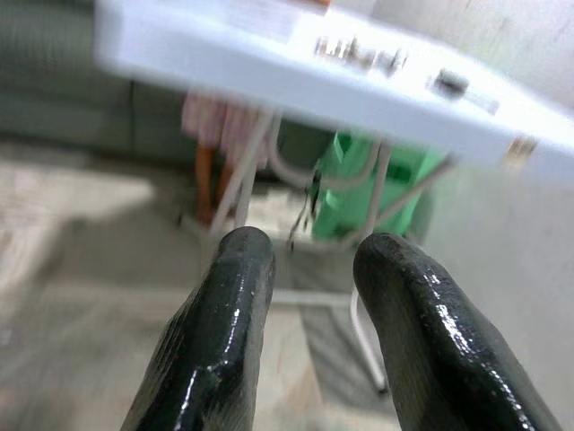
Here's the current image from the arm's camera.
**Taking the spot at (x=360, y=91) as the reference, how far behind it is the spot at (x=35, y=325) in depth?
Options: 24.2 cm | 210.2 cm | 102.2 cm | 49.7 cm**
49.7 cm

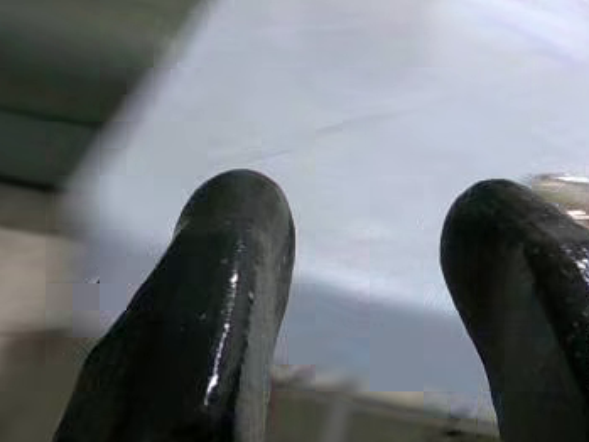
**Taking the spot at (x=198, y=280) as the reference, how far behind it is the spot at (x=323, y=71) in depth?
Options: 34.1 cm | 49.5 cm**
34.1 cm

